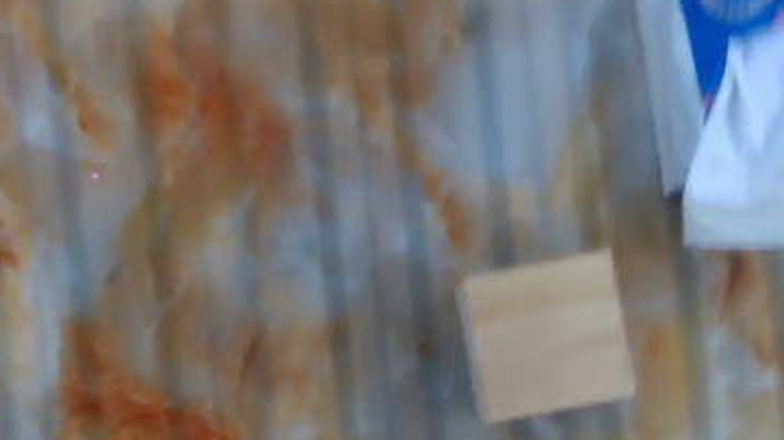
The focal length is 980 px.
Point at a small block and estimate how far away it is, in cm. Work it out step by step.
Location: (540, 308)
Edges: (471, 351), (623, 323)
Apparent size = sqrt((623 - 471)**2 + (351 - 323)**2) = 155 px
True size ~ 6.1 cm
Distance from the camera = focal length * true size / apparent size = 980 * 6.1 / 155 = 38.6 cm
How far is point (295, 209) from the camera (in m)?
0.46
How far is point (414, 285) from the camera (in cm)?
45.5
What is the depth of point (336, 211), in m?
0.46
